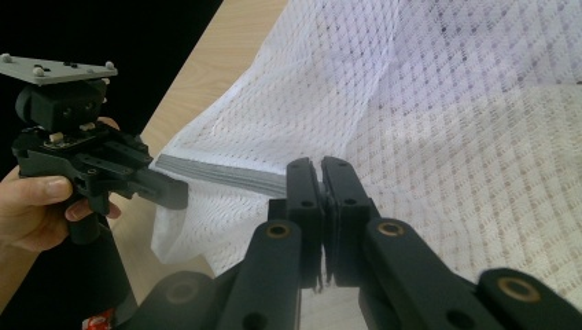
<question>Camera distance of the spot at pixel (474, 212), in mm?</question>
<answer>Estimated at 113 millimetres.</answer>
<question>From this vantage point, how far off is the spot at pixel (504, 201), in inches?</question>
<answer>I'd say 4.8 inches.</answer>
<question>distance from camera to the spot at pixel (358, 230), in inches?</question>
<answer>3.0 inches or so.</answer>
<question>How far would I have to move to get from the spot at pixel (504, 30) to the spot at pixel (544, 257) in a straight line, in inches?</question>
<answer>Around 3.7 inches, point to point.</answer>
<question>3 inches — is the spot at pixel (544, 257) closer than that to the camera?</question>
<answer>no</answer>
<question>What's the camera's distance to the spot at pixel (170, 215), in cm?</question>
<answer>Maybe 18.7 centimetres.</answer>
